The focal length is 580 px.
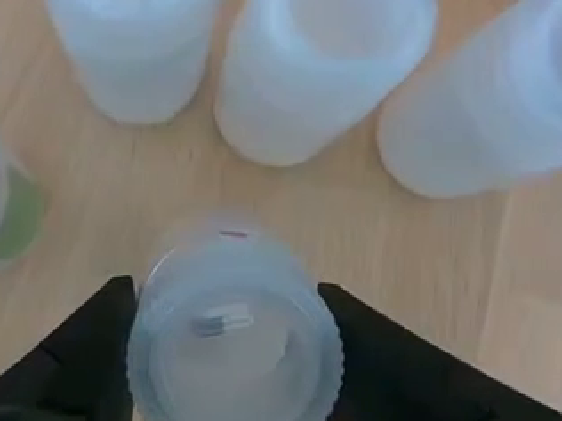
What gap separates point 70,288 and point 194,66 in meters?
0.061

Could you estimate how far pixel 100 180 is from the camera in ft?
0.456

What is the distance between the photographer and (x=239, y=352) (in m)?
0.084

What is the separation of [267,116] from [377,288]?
59mm

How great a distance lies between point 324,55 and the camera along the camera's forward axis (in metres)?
0.095

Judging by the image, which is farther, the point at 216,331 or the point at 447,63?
the point at 447,63

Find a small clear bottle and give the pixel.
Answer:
(233, 343)

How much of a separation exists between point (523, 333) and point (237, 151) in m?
0.231

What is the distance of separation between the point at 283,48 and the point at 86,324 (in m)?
0.053

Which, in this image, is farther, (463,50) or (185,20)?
(463,50)

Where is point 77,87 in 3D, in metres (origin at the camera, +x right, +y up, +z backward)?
(-0.052, 0.031, -0.141)

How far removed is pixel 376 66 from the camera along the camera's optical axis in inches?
3.77

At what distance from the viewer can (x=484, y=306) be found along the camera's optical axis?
0.515 feet

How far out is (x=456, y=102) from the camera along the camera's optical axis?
4.79 inches

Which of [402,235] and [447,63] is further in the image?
[402,235]

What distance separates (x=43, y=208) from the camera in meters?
0.134

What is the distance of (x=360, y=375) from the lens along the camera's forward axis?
8.0 centimetres

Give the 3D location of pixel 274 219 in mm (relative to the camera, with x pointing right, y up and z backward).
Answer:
(-2, -2, -148)
